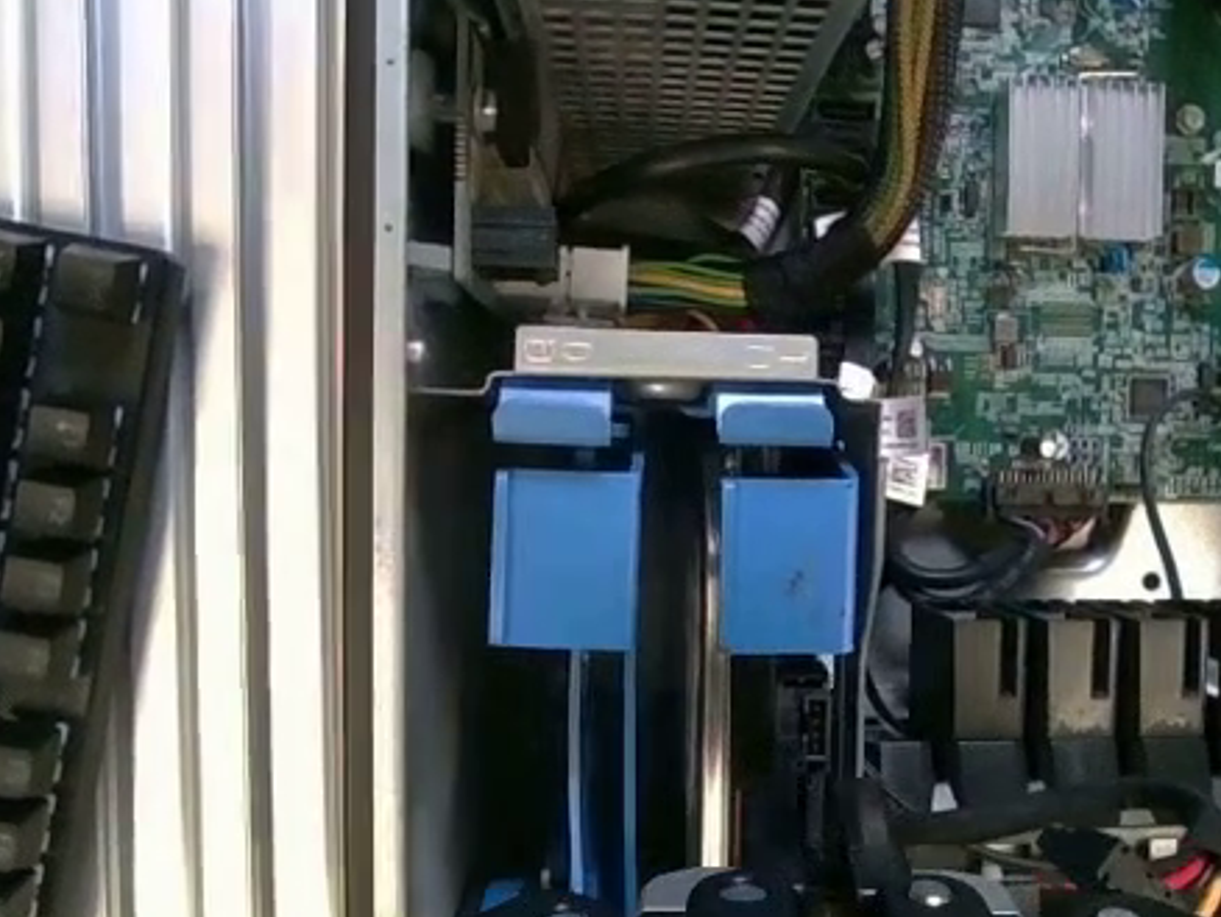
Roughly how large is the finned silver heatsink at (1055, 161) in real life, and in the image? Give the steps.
True size ≈ 4.7 cm
Edge pixels: (996, 161), (1163, 161)
Size in pixels = 1163 - 996 = 167 px
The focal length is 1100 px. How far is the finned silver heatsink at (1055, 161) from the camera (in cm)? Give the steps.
Depth = focal length * true size / size in pixels = 1100 * 4.7 / 167 = 31.0 cm
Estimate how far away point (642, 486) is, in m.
0.17
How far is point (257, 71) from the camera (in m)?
0.31
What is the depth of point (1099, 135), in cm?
29.7
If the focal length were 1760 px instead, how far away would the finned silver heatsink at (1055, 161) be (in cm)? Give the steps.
Depth = focal length * true size / size in pixels = 1760 * 4.7 / 167 = 49.5 cm
